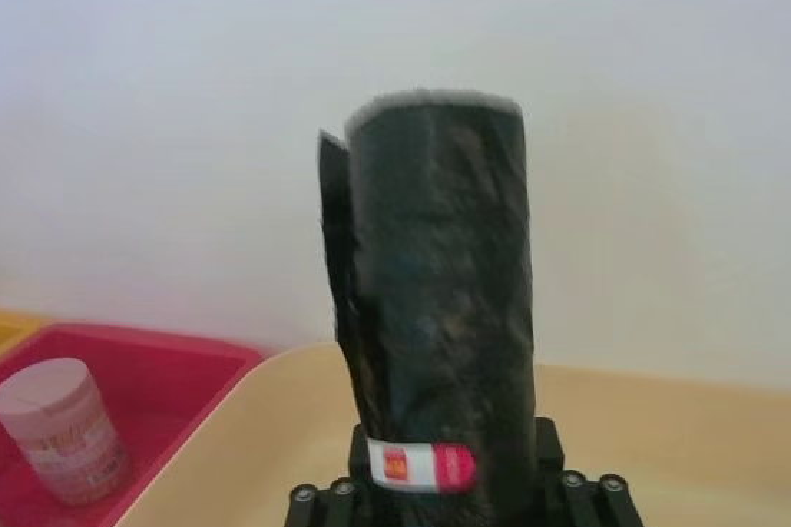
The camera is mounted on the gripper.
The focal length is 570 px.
Prompt: distance camera the pink-lidded jar at column 49, row 405
Answer in a sentence.
Response: That's 30.6 centimetres.

Prompt: Give an estimate of the overall length of the pink-lidded jar at column 49, row 405. Tell me briefly.
Response: Probably 8.9 centimetres.

